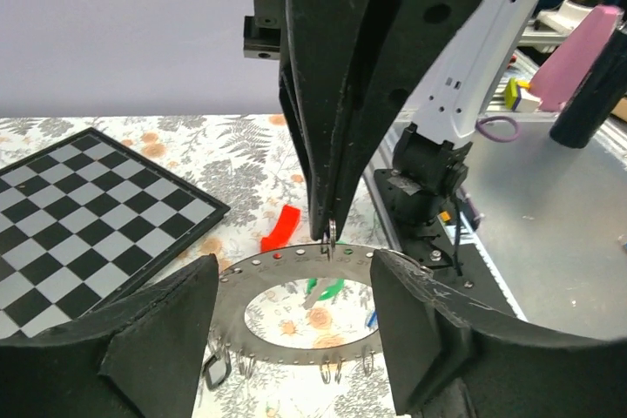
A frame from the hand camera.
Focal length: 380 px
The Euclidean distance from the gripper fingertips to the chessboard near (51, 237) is 0.438 meters.
